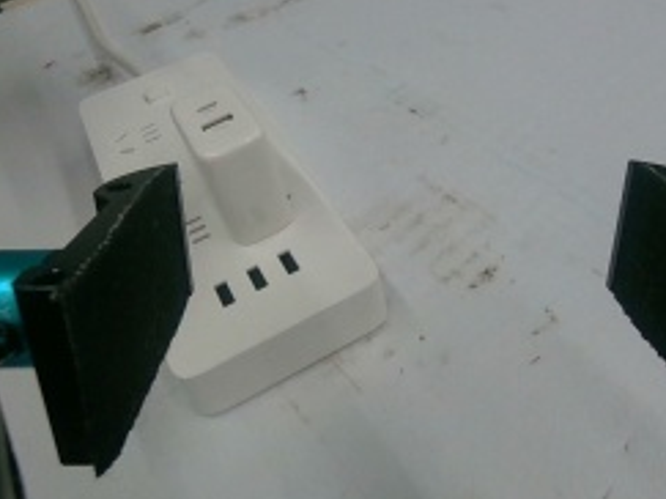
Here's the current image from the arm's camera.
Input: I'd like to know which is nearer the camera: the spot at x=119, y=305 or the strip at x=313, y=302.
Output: spot at x=119, y=305
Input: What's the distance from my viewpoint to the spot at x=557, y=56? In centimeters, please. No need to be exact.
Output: 35
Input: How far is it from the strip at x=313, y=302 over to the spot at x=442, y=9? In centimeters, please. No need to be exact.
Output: 28
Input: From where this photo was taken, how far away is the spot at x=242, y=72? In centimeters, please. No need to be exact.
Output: 40
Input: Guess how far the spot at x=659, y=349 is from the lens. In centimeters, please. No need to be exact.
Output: 10
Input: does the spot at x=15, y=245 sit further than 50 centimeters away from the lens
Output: no
